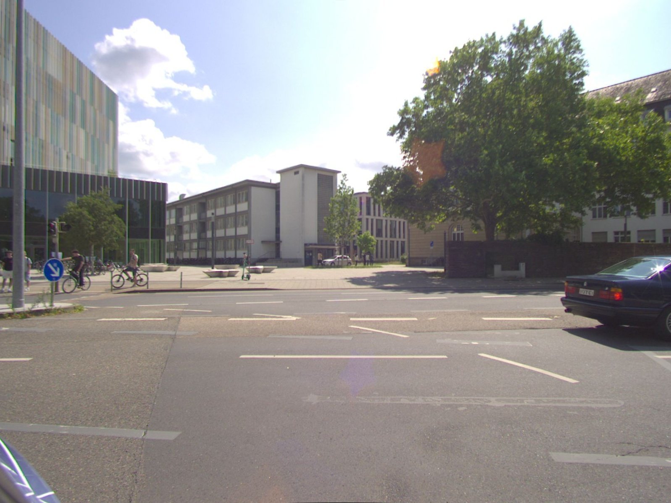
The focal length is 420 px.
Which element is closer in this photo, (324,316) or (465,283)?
(324,316)

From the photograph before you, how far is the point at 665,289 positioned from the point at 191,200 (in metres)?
71.5

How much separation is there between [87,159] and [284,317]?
63.2m

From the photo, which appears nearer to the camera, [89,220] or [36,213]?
[89,220]

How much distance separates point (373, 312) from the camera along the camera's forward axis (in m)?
10.4

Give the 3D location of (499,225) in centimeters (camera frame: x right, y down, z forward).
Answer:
(1351, -209, 3418)

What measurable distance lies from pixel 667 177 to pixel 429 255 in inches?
1089

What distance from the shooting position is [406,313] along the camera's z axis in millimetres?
10139

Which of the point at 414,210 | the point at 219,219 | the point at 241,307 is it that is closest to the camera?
the point at 241,307

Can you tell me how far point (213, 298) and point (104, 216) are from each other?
58.4ft

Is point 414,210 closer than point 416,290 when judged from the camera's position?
No

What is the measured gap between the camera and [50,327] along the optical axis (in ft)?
28.2

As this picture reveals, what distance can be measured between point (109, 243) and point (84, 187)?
2077 centimetres

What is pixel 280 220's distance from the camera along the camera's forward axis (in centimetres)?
5810

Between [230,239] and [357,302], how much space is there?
50211mm

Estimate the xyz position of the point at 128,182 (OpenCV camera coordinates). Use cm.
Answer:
(-2405, -786, 4902)

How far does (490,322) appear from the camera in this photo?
28.1ft

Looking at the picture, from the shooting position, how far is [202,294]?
19067mm

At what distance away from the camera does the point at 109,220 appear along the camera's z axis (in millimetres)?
29525

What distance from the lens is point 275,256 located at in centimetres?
5956

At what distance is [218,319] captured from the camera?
9.40 metres

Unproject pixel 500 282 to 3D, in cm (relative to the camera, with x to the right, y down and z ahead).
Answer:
(977, 178, 2459)

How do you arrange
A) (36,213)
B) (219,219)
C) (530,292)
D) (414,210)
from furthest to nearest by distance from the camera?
1. (219,219)
2. (36,213)
3. (414,210)
4. (530,292)
